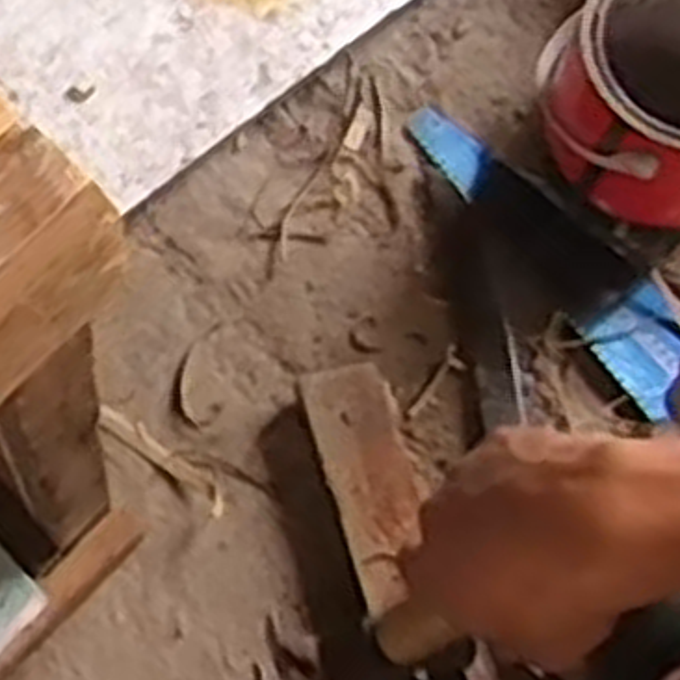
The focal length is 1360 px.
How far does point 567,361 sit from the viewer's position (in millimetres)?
957

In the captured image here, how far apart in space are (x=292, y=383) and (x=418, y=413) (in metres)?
0.087

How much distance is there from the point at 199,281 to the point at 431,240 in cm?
16.8

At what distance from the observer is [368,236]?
97.6 cm

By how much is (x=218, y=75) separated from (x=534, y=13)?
0.255 metres

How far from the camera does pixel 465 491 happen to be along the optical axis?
51.9cm

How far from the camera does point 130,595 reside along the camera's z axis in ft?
2.886

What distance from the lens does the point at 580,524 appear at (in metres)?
0.469

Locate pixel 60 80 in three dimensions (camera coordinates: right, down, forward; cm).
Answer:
(-20.1, -18.6, 95.6)

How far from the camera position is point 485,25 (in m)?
1.037

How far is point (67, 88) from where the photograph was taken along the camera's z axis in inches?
37.52

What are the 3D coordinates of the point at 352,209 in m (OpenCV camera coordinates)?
(0.008, -0.094, 0.980)

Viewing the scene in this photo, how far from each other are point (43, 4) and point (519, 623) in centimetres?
63.6

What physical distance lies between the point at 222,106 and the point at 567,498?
1.844 feet

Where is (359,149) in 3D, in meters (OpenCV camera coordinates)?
(0.014, -0.140, 1.000)

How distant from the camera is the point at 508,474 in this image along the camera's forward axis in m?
0.499

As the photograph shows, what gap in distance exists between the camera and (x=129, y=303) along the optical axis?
3.088ft
